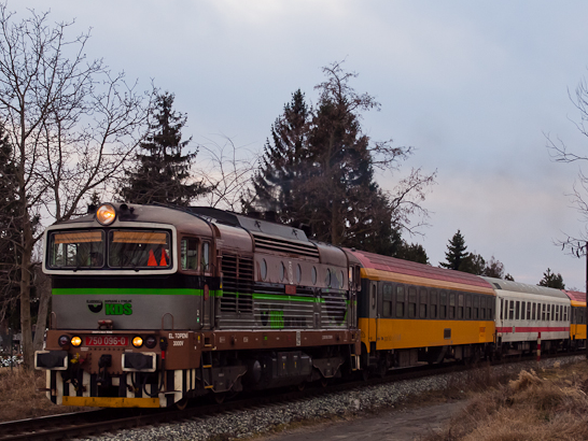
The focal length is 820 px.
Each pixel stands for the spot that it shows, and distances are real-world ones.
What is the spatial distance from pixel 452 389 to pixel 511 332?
13786 millimetres

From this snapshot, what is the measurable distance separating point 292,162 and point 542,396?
123ft

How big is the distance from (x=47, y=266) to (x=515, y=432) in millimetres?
8270

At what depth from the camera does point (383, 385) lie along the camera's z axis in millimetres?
22284

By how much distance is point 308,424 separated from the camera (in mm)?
16056

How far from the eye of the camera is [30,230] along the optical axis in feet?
67.0

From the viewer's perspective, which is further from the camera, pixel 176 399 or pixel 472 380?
pixel 472 380

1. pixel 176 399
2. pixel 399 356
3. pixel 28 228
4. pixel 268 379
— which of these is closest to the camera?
pixel 176 399

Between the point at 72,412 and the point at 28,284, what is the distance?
19.0 feet

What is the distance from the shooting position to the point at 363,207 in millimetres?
41613

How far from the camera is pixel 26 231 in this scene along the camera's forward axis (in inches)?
802

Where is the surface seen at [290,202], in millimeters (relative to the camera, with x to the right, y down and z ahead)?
(-218, -1030, 47344)

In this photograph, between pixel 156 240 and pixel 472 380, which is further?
pixel 472 380

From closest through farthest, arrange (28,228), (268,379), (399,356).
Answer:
(268,379) < (28,228) < (399,356)

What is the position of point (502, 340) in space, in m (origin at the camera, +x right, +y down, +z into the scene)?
(8.81, 5.08, 34.46)

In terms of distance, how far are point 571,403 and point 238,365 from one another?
6.20 meters

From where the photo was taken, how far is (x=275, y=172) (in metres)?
52.1

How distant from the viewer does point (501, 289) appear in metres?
34.8

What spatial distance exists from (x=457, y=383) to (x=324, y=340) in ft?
19.8

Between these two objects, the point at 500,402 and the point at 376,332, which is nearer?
the point at 500,402

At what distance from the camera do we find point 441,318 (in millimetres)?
28090

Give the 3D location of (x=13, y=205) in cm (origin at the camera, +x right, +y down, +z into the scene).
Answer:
(-727, -38, 2126)

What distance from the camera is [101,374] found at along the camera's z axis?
13.4 m
